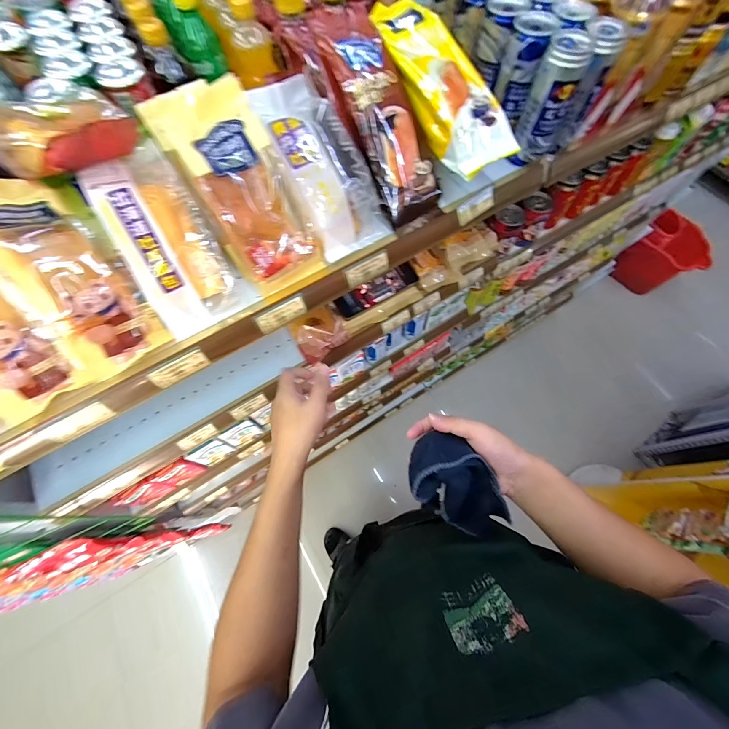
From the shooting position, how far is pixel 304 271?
1.252 ft

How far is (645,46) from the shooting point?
392 mm

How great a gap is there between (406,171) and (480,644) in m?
0.475

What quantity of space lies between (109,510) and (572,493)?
0.780 metres

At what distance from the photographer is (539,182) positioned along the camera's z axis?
1.637 feet

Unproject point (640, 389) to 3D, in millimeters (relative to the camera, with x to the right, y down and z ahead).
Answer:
(1402, 127, 1656)

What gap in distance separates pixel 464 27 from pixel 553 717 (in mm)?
696

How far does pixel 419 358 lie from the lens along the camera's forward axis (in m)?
0.966

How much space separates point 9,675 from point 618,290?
348.6cm

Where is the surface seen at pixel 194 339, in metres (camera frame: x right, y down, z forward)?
(-0.192, -0.028, 0.368)

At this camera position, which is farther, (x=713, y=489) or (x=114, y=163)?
(x=713, y=489)

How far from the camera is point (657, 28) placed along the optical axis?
1.241ft

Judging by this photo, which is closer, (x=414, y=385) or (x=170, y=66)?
(x=170, y=66)

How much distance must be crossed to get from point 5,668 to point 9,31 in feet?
6.710

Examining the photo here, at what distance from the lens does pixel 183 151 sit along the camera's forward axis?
0.312 metres

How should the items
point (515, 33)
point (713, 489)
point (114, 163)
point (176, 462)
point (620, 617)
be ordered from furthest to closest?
point (713, 489)
point (176, 462)
point (515, 33)
point (114, 163)
point (620, 617)

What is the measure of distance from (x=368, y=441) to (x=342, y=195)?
1150 millimetres

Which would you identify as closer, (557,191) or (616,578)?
(616,578)

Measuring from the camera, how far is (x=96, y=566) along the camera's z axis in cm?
72.8

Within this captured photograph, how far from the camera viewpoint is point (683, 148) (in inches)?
30.40

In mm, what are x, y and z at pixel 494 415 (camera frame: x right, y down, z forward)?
(911, 356, 2283)

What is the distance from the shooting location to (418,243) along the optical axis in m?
0.443

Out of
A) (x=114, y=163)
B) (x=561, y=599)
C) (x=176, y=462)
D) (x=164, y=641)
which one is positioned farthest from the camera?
(x=164, y=641)
